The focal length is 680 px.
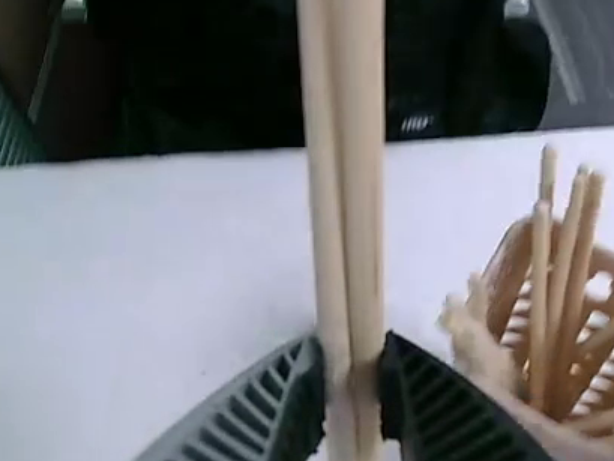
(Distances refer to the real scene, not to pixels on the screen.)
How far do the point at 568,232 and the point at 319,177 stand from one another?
0.524 feet

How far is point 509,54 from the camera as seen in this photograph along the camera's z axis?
83.2 centimetres

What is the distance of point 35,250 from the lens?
0.462 metres

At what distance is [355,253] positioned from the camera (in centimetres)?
11.9

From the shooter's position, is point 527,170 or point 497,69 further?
point 497,69

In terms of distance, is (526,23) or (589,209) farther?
(526,23)

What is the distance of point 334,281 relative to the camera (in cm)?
12.2

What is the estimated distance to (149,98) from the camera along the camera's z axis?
817 millimetres

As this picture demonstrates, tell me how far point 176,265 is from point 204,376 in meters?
0.081

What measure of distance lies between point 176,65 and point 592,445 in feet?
2.167

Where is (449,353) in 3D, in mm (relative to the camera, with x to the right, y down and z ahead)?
(84, 73, 395)

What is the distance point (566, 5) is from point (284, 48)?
122.0 cm

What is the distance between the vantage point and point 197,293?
0.433 meters

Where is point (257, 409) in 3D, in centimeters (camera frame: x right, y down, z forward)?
(-0.8, 2.8, 10.8)

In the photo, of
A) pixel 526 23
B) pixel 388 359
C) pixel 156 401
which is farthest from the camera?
pixel 526 23

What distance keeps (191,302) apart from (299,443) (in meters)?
0.327

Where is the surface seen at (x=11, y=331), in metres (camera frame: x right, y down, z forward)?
(-0.176, 0.060, 0.429)

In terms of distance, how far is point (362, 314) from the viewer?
125 mm

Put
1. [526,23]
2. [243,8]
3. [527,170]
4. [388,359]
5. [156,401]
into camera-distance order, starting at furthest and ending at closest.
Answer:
[526,23]
[243,8]
[527,170]
[156,401]
[388,359]

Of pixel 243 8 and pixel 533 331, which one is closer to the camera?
pixel 533 331

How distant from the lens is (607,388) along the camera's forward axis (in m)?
0.288

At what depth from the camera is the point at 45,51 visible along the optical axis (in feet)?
4.015

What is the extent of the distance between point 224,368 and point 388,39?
475 mm
